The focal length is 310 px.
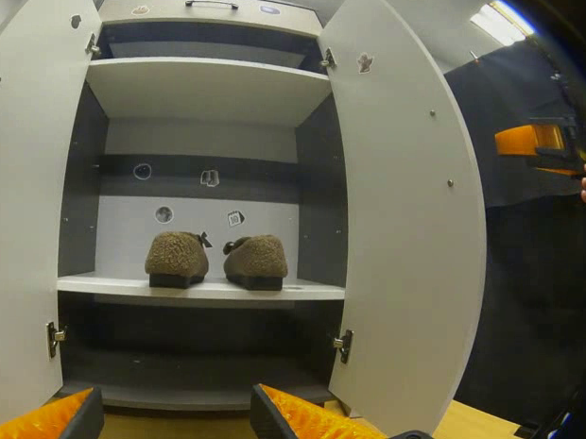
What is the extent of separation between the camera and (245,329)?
27.40 inches

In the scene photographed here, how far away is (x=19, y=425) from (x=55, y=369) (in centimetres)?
40.1

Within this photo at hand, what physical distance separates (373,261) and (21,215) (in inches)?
19.06

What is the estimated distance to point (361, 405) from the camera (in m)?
0.380

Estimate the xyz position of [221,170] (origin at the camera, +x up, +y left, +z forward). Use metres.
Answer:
(0.137, 0.166, 0.710)

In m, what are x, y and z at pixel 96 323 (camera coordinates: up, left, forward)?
(-0.281, 0.456, 0.567)

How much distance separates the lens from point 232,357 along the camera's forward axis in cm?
61.6

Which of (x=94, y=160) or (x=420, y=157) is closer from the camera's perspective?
(x=420, y=157)

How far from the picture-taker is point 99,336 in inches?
22.60

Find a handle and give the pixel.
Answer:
(209, 6)

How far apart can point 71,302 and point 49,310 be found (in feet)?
0.338

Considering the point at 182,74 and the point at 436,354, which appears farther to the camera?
the point at 182,74

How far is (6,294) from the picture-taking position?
0.675 feet

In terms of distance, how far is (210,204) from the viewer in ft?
2.289

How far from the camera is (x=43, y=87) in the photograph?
270mm

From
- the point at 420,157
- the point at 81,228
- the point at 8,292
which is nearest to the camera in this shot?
the point at 8,292

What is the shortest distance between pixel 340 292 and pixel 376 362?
0.152 metres

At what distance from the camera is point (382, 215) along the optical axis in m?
0.433
